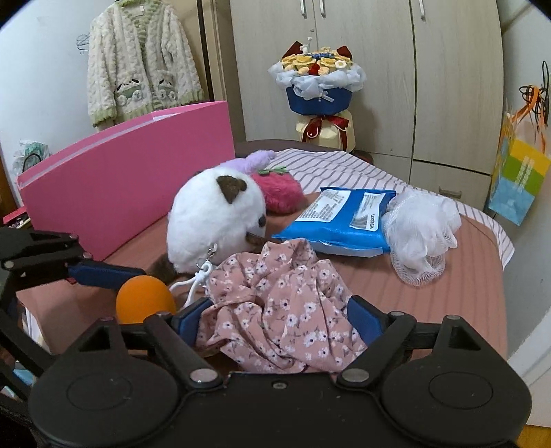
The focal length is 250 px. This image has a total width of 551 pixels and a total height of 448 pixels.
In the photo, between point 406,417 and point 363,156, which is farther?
point 363,156

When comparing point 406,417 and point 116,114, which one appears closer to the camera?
point 406,417

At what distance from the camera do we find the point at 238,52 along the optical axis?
0.846 metres

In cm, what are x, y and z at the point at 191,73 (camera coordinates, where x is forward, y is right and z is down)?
(97.5, -41.4, -81.0)

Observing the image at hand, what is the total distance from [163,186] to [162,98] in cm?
99.4

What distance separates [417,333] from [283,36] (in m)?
1.064

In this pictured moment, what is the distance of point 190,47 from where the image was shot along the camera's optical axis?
3.163 ft

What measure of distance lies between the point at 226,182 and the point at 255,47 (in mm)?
994

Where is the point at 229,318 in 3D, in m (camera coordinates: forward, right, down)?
(0.119, -0.024, 0.036)

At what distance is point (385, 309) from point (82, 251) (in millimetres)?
220

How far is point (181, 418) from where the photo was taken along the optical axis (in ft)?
0.134

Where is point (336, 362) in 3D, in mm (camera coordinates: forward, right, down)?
(110, 27, 56)

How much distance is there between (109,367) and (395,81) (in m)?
0.997

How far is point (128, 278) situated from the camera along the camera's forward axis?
16.0 cm

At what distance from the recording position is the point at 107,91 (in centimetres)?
73.5

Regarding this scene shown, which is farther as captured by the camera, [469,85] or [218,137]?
[469,85]

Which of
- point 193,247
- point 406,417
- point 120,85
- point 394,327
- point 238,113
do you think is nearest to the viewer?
point 406,417

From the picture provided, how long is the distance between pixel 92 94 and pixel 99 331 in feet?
3.792

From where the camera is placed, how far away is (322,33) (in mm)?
691

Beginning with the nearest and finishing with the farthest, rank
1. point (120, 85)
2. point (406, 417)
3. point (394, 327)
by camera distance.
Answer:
1. point (406, 417)
2. point (394, 327)
3. point (120, 85)

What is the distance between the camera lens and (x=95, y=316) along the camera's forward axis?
166 millimetres

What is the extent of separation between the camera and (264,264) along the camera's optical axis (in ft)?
0.487

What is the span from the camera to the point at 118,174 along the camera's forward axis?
21.6 cm
